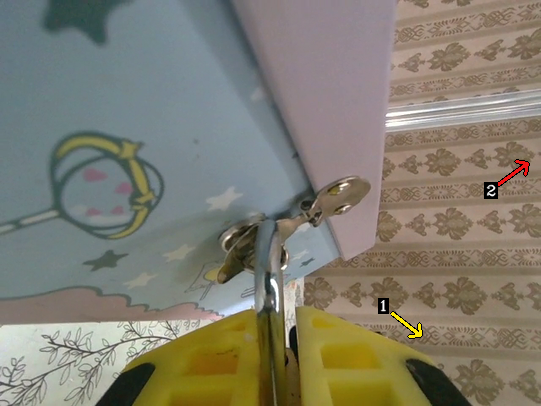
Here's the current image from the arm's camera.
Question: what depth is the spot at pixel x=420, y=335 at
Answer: 23.5 inches

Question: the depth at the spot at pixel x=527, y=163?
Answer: 26.2 inches

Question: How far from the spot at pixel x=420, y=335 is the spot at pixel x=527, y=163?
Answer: 16.4 inches

